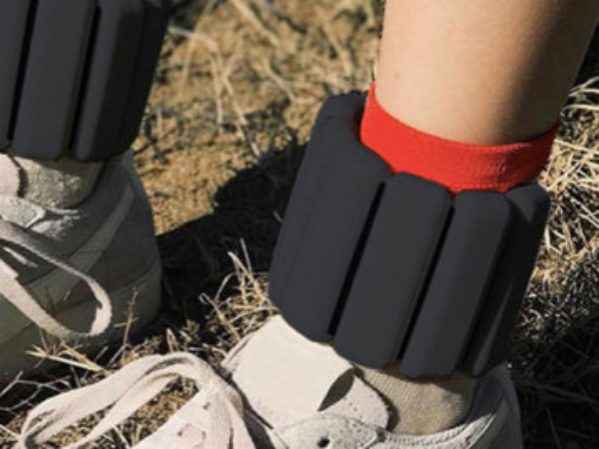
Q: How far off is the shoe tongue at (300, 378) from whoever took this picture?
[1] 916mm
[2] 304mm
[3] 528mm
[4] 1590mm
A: [1]
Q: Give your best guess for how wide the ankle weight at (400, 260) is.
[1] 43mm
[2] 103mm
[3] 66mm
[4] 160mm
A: [2]
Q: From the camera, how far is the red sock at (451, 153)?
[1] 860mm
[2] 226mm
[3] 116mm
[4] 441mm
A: [1]
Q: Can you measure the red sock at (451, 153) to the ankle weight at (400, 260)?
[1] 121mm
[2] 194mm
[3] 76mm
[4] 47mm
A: [4]
